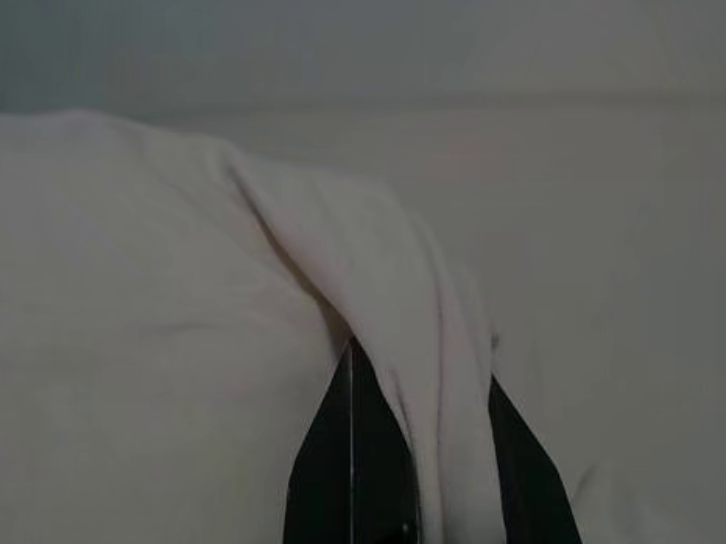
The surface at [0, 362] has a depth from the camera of 109 millimetres.
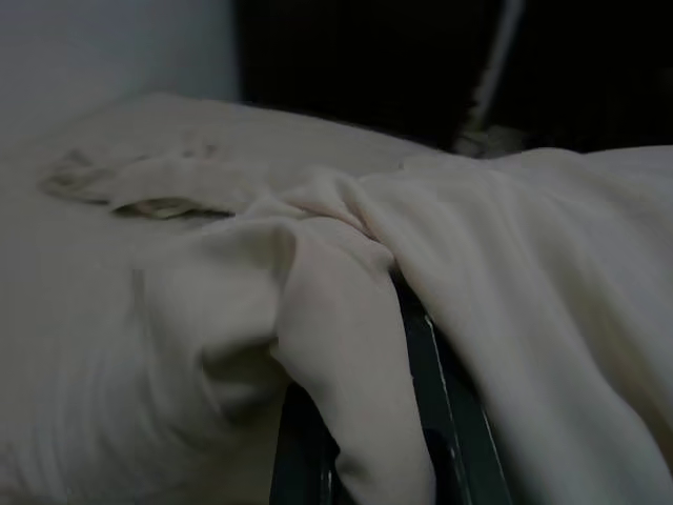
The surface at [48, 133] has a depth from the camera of 854 millimetres.
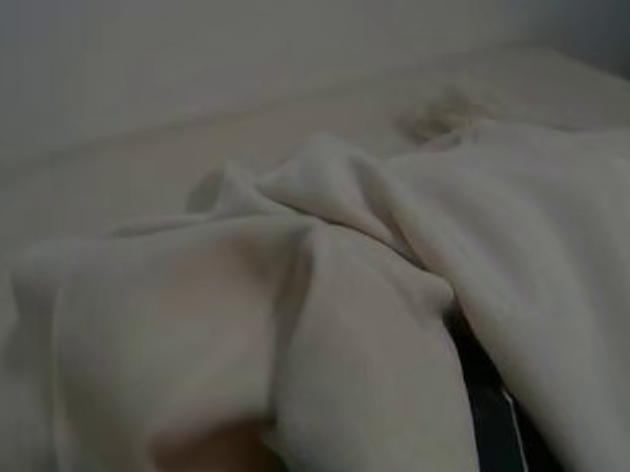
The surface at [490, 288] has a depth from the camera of 87 millimetres.
